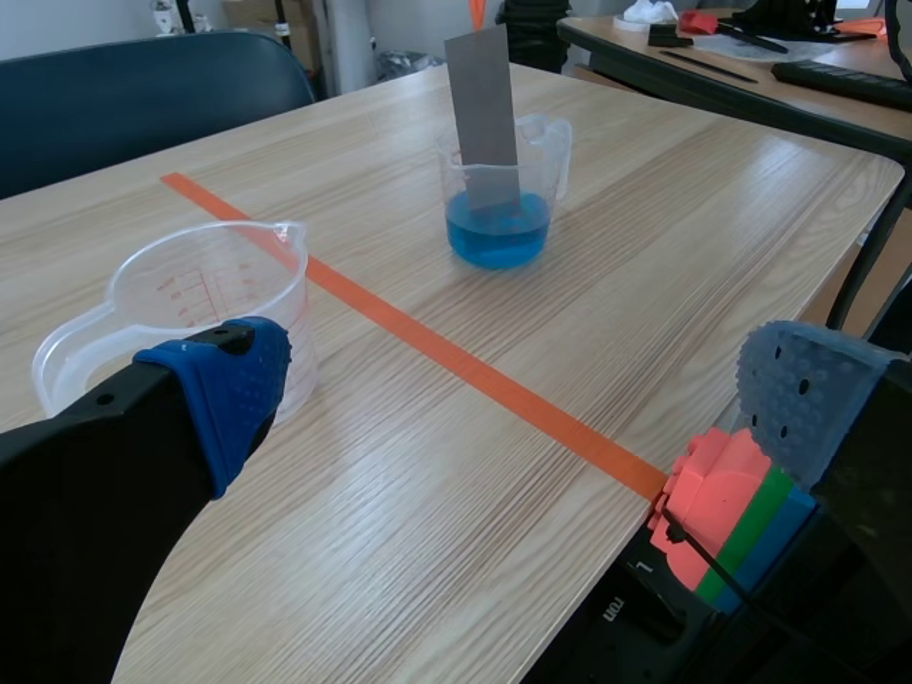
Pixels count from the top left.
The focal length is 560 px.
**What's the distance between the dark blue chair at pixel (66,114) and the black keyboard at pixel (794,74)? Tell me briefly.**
roughly 885 mm

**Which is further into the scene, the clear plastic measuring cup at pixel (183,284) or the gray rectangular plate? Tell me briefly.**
The gray rectangular plate is the farther one.

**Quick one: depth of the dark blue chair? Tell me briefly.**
606 mm.

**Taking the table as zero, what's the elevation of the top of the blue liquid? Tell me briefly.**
It reaches 51 mm.

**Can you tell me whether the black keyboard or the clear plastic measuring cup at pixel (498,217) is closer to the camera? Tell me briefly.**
Should be the clear plastic measuring cup.

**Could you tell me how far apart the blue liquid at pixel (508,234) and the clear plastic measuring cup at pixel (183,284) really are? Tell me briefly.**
My estimate is 212 mm.

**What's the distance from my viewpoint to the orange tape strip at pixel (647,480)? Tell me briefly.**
I'd say 282 mm.

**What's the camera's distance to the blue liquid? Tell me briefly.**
It's roughly 397 mm from the lens.

